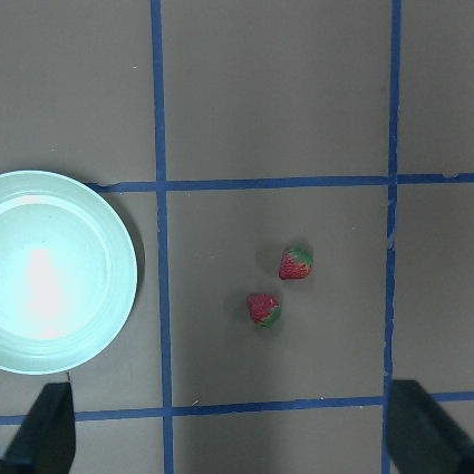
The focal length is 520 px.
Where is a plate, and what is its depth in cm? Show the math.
Location: (32, 262)
Opposite edges: (32, 171), (32, 373)
Size in the image = 373 - 171 = 202 px
Physical size ≈ 19.5 cm
Depth = focal length * physical size / size in the image = 520 * 19.5 / 202 = 50.2 cm
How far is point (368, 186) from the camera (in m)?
0.535
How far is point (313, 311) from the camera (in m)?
0.547
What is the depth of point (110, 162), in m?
0.516
